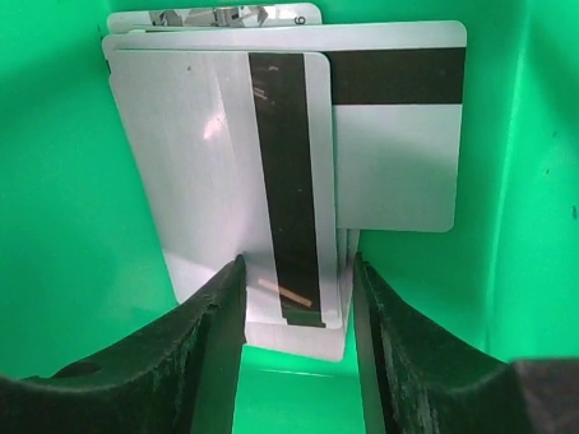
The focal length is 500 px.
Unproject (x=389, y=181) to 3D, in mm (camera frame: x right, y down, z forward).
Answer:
(25, -9, 124)

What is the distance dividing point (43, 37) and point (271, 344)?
0.110 metres

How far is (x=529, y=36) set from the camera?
0.102 meters

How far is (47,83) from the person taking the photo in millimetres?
109

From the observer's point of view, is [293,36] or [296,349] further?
[296,349]

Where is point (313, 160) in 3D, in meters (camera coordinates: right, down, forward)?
(0.006, -0.014, 0.125)

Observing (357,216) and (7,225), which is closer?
(7,225)

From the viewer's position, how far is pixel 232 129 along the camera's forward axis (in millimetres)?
125

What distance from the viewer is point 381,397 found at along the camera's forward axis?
0.283 ft

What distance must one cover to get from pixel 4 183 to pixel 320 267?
0.080 metres

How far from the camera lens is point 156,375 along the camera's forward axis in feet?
0.232

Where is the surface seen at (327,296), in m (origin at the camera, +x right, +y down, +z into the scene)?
(0.011, 0.024, 0.149)

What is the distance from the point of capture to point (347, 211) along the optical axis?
0.433 ft

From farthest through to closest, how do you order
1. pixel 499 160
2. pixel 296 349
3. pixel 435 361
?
pixel 296 349, pixel 499 160, pixel 435 361

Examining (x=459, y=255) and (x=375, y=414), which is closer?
(x=375, y=414)

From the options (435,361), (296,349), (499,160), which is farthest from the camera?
(296,349)

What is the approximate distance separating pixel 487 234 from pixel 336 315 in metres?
0.051

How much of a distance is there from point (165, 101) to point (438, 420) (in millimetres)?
102

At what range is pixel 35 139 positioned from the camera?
0.108m

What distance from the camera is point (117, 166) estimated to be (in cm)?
13.2

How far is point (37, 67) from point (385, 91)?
75 mm

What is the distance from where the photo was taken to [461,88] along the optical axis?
0.108 metres

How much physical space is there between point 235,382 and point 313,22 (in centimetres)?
8.7
